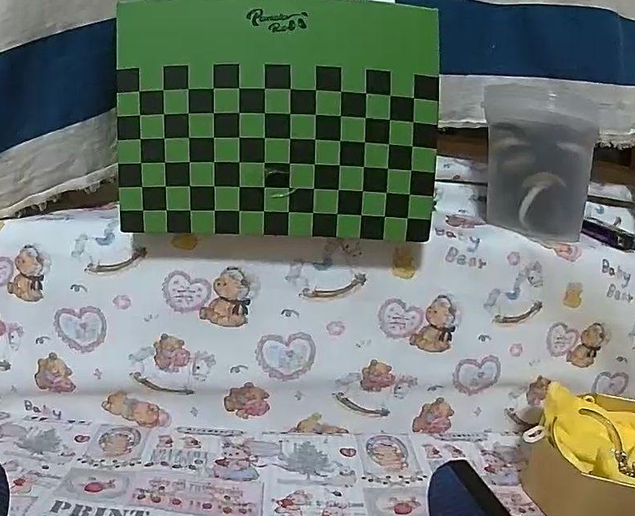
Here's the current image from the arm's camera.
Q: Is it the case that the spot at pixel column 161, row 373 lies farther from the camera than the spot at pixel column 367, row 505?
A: Yep
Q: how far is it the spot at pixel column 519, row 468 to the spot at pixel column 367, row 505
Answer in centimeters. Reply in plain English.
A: I'd say 12.1 cm.
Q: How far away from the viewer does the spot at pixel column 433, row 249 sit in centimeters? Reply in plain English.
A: Close to 30.5 cm.
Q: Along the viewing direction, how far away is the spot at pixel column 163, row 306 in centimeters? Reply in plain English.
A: Estimated at 29.2 cm.
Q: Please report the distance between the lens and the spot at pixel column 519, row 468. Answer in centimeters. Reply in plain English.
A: Looks like 30.0 cm.
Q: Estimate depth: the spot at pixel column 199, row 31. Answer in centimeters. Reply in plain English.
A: I'd estimate 23.7 cm.
